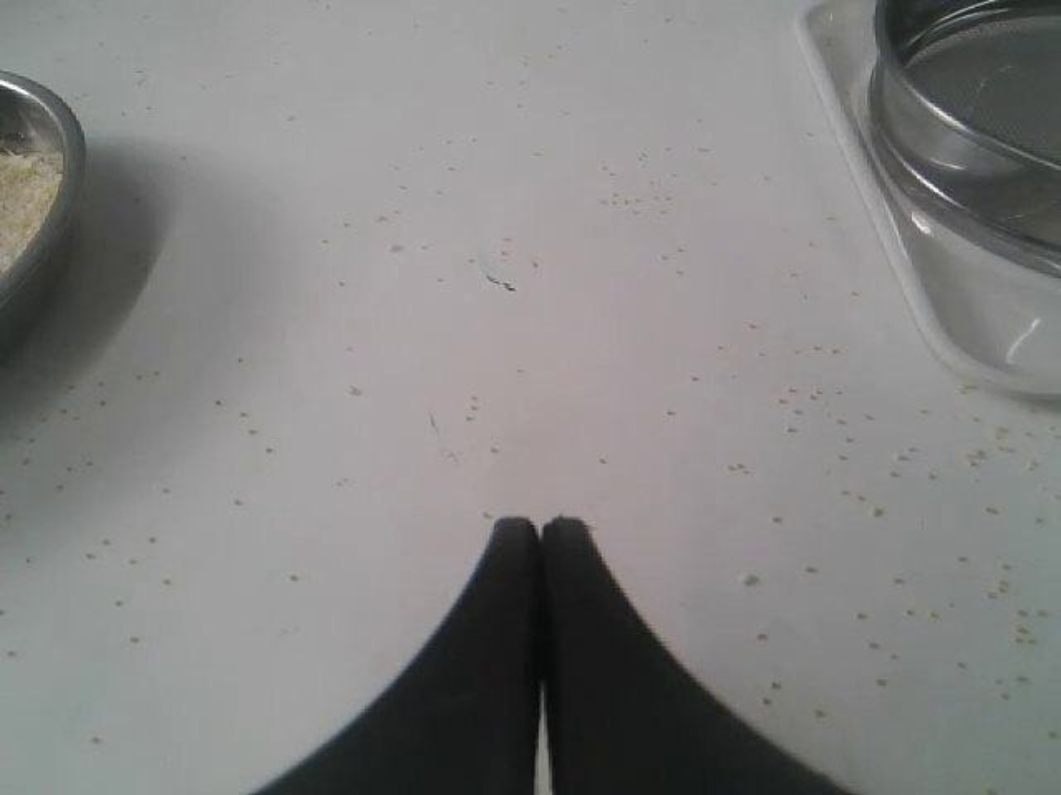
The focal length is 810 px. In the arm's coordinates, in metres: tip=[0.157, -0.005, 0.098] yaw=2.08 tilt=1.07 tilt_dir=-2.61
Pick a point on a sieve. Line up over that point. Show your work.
Sieve: at (967, 73)
Where the gripper would land: (545, 786)
Error right in the picture ≈ 0.200 m
Error up in the picture ≈ 0.302 m
Picture right, in the arm's axes = (cos(yaw), sin(yaw)) = (cos(2.08), sin(2.08)) = (-0.487, 0.873)
Picture up, in the arm's axes = (-sin(yaw), cos(yaw)) = (-0.873, -0.487)
Move = error right · picture right + error up · picture up = 0.200 · (-0.487, 0.873) + 0.302 · (-0.873, -0.487) = (-0.361, 0.028) m
New position = tip + move = (0.157, -0.005) + (-0.361, 0.028) = (-0.204, 0.023) m
Length of the move = √((-0.361)² + 0.028²) = 0.362 m
Lined up to begin with (within 0.02 m)? 0.362 ≥ 0.02, so no
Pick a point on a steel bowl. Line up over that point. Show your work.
Steel bowl: at (38, 123)
Where the gripper would land: (545, 786)
Error right in the picture ≈ -0.221 m
Error up in the picture ≈ 0.262 m
Picture right, in the arm's axes = (cos(yaw), sin(yaw)) = (cos(2.08), sin(2.08)) = (-0.487, 0.873)
Picture up, in the arm's axes = (-sin(yaw), cos(yaw)) = (-0.873, -0.487)
Move = error right · picture right + error up · picture up = -0.221 · (-0.487, 0.873) + 0.262 · (-0.873, -0.487) = (-0.121, -0.321) m
New position = tip + move = (0.157, -0.005) + (-0.121, -0.321) = (0.036, -0.326) m
Length of the move = √((-0.121)² + (-0.321)²) = 0.343 m
Lined up to begin with (within 0.02 m)? 0.343 ≥ 0.02, so no
